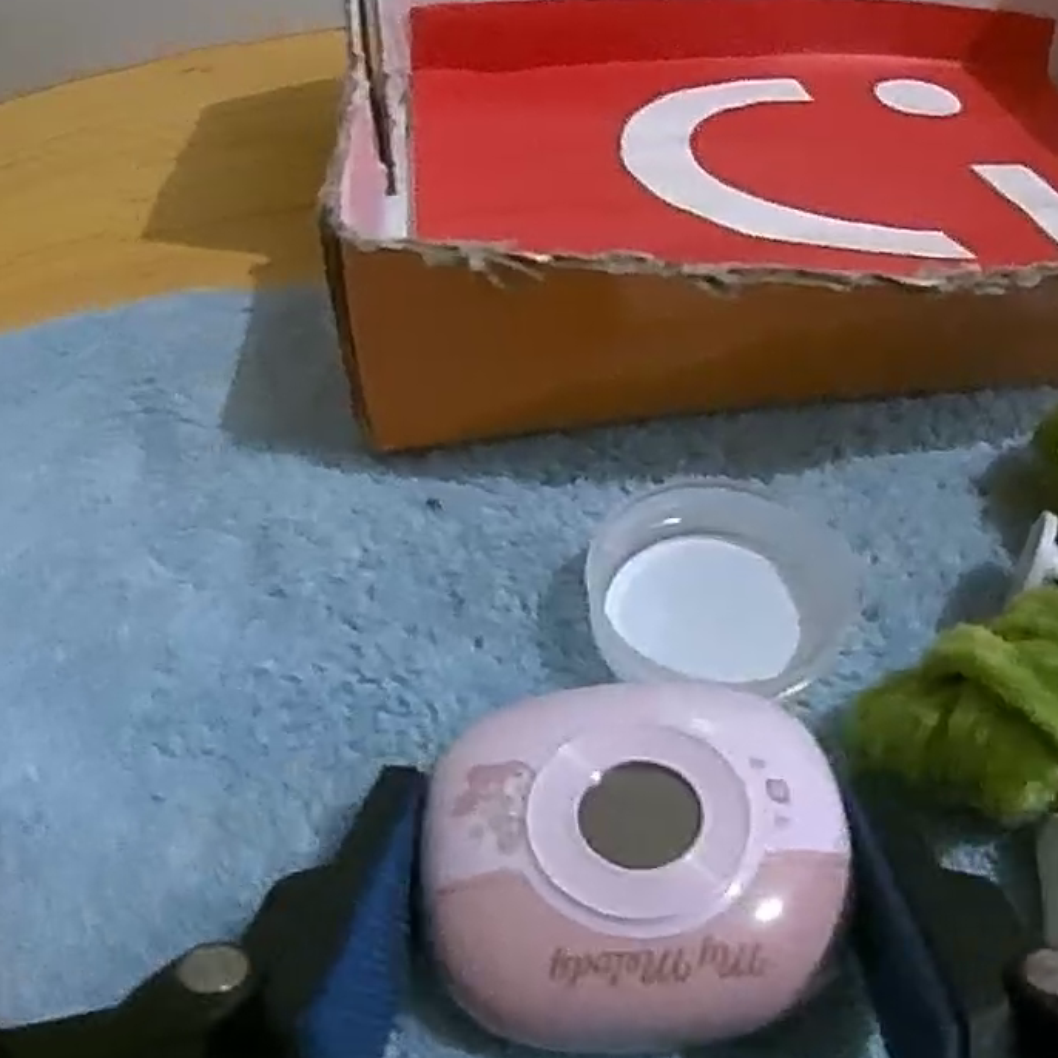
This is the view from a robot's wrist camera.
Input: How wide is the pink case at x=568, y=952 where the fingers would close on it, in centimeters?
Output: 4.8 cm
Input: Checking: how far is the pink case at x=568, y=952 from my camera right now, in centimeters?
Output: 9.4 cm
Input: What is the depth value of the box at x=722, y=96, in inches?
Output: 11.5 in
